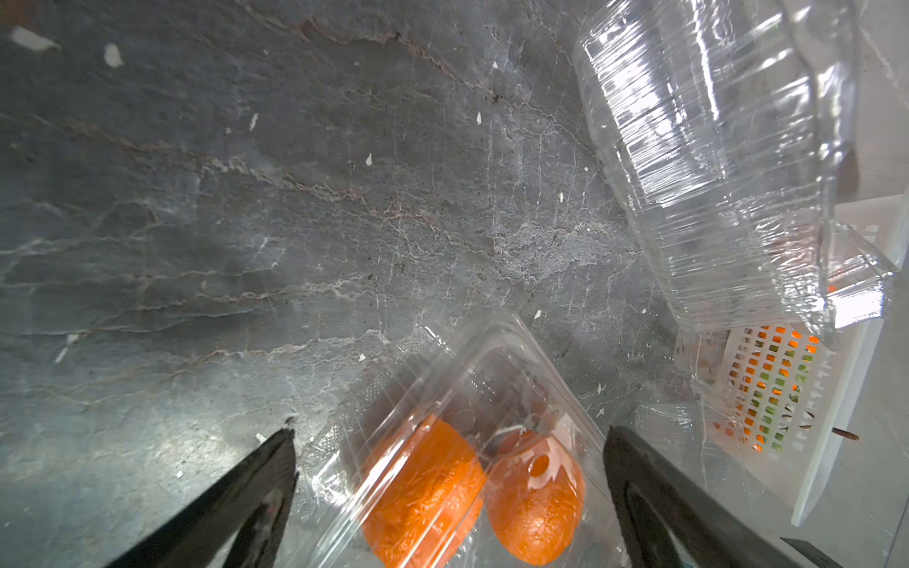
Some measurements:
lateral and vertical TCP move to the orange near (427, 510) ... left 1 cm, down 5 cm
